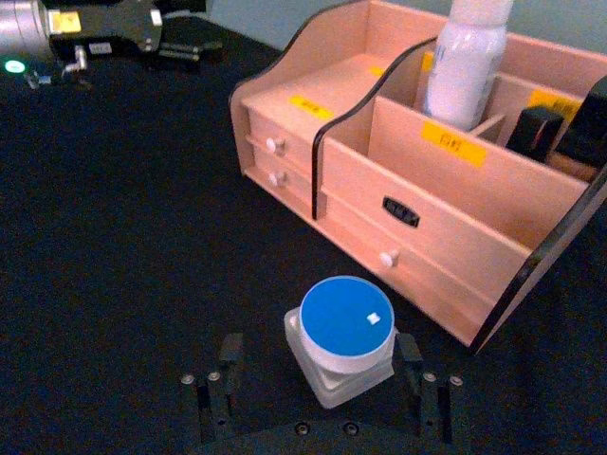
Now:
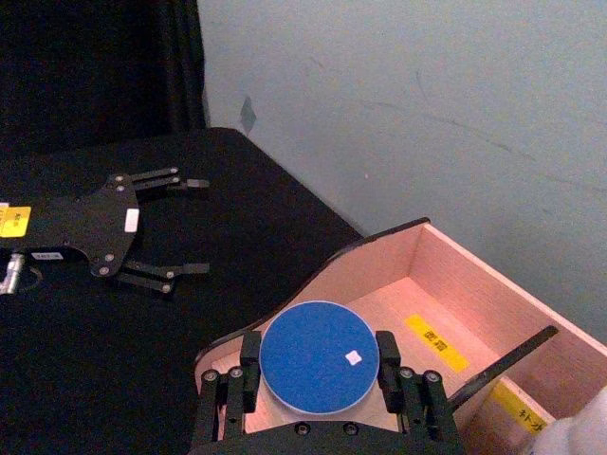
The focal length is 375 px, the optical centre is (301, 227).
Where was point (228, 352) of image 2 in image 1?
[250, 91]
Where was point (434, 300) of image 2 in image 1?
[385, 60]
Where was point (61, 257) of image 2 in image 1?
[110, 49]
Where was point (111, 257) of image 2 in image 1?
[150, 40]
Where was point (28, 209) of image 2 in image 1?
[75, 13]
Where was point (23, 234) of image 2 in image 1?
[78, 29]
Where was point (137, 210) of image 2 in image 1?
[157, 10]
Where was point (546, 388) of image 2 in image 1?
hidden
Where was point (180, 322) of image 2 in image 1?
[198, 131]
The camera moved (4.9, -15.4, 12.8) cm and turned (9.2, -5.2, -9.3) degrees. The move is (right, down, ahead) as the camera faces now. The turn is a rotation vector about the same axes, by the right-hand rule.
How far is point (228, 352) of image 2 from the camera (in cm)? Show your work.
Same point in image 1: (250, 91)
Lens distortion: small
Corrected for the turn = (250, 91) rotated by (-9.2, 5.2, 9.3) degrees = (302, 153)
Parallax in y = 153 - 352 = -199 px
Pixels from centre = 153 - 227 = -74 px
Depth = (focal length · move down - pixels from centre · move ahead) / parallax = (375 · (-15.4) - (-74) · 12.8) / (-199) = (-5775 - (-947.2)) / (-199) = -4827.8 / (-199) = 24.3 cm
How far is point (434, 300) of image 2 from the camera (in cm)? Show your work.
Same point in image 1: (385, 60)
Lens distortion: small
Corrected for the turn = (385, 60) rotated by (-9.2, 5.2, 9.3) degrees = (437, 142)
Parallax in y = 142 - 300 = -158 px
Pixels from centre = 142 - 227 = -85 px
Depth = (focal length · move down - pixels from centre · move ahead) / parallax = (375 · (-15.4) - (-85) · 12.8) / (-158) = (-5775 - (-1088)) / (-158) = -4687 / (-158) = 29.7 cm
